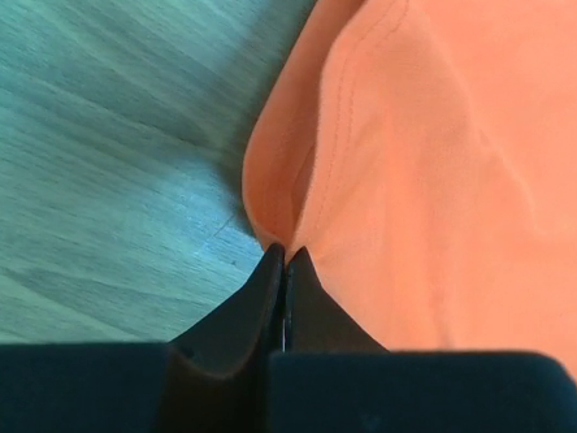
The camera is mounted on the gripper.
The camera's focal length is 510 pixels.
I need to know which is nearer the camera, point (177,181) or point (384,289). Point (177,181)
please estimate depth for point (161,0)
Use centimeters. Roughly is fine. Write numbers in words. Sixteen centimetres
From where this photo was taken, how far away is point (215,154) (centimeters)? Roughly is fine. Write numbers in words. Eighteen centimetres
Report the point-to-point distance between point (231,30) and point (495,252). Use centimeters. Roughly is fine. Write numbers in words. Seventeen centimetres
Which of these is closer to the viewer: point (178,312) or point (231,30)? Point (231,30)
